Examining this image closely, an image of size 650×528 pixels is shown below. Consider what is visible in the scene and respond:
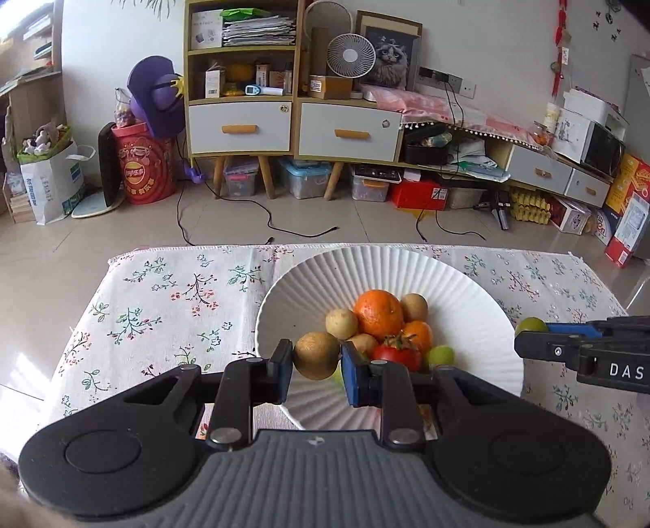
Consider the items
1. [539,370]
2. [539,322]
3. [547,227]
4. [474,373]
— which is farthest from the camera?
[547,227]

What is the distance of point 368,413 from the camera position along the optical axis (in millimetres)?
182

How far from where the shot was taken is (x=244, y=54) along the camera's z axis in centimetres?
89.6

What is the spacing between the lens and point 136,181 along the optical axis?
1021mm

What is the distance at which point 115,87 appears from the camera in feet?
3.045

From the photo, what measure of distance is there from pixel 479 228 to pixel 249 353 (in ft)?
3.976

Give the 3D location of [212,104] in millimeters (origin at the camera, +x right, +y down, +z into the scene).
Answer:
(-349, -586, 859)

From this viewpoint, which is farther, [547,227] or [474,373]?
[547,227]

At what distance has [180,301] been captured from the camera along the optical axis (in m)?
0.277

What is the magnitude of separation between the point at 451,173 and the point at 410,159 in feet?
0.636

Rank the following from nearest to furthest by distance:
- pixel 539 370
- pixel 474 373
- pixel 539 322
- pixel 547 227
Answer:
pixel 539 322 < pixel 474 373 < pixel 539 370 < pixel 547 227

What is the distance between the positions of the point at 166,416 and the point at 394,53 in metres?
1.387

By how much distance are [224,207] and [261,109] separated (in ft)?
1.288

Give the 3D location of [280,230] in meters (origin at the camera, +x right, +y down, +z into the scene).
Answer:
(-0.118, -0.160, 0.997)

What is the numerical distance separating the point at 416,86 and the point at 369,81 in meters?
0.226

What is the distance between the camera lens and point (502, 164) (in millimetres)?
1082

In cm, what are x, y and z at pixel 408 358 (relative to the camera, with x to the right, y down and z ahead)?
(6.2, 5.4, 19.1)

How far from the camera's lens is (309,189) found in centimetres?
116.2

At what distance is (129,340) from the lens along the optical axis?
0.234 metres

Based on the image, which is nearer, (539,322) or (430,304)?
(539,322)

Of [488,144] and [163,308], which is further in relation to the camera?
[488,144]

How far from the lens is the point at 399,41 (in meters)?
0.939

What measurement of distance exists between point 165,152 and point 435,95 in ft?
3.917
